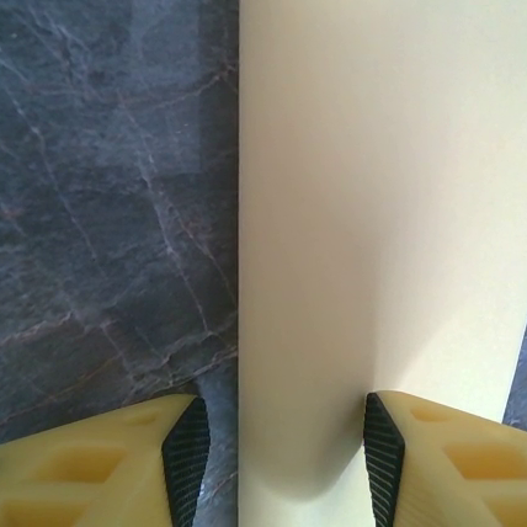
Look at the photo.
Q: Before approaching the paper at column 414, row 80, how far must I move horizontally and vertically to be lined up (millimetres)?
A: right by 23 mm / up by 59 mm
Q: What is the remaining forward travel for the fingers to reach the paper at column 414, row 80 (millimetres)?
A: approx. 21 mm
